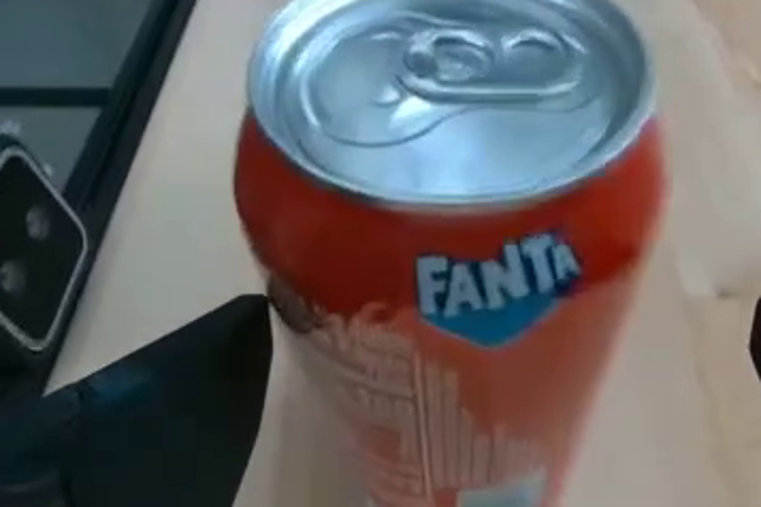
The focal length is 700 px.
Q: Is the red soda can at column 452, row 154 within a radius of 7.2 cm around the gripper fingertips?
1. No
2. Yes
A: 2. Yes
